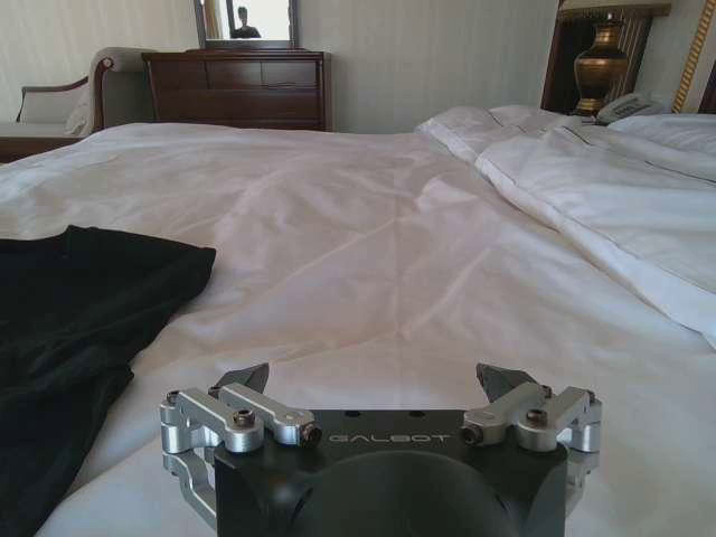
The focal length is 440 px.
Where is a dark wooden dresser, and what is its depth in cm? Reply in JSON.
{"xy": [237, 91], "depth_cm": 281.3}
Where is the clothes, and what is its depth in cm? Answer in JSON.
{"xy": [78, 303], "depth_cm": 44.1}
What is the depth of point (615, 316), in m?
0.40
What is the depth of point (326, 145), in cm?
116.7
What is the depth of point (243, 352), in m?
0.35
